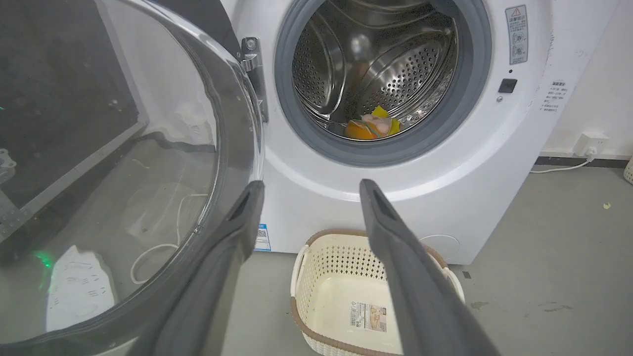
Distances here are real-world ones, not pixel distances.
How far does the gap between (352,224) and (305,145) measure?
222 millimetres

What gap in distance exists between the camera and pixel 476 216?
0.52m

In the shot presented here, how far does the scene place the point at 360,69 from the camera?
2.433 feet

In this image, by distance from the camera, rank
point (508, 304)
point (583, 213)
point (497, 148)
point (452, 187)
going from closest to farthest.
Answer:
point (497, 148), point (452, 187), point (508, 304), point (583, 213)

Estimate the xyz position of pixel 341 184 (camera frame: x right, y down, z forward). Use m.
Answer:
(0.059, 0.027, 0.524)

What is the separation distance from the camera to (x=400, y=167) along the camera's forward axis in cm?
48.7

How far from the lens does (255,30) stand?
1.218 ft

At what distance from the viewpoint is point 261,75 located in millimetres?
405

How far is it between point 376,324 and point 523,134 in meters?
0.48

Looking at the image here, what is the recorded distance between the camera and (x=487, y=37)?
0.34m

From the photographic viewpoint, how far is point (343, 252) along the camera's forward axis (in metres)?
0.60

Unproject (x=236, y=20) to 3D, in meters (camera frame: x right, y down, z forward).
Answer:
(-0.118, -0.231, 0.360)

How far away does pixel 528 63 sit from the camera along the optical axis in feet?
1.16

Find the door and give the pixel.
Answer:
(124,148)

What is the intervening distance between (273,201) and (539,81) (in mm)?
522

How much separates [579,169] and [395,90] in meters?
0.97

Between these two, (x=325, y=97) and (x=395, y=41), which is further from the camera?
(x=325, y=97)

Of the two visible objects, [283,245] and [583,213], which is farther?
[583,213]
